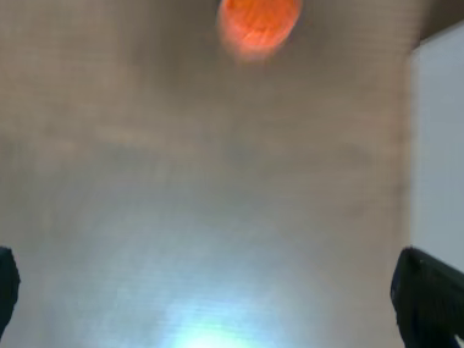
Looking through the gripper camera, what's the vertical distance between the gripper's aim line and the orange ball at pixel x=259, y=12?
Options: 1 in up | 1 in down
1 in up
